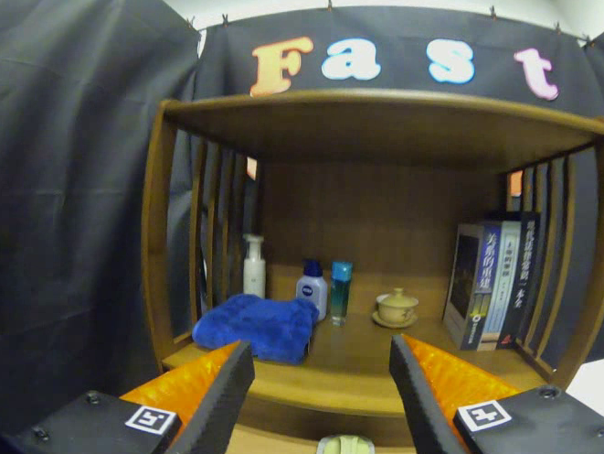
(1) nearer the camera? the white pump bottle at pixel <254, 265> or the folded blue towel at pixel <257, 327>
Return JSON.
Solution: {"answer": "folded blue towel"}
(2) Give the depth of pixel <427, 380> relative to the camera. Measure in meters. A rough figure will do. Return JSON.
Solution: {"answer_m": 0.09}
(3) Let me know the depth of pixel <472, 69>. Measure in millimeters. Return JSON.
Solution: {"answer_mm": 830}
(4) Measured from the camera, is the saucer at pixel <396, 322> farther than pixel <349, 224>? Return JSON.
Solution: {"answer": false}
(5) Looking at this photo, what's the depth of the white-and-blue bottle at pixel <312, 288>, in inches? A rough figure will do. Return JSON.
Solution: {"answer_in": 22}
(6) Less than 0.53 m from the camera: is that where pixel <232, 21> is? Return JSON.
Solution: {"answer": false}
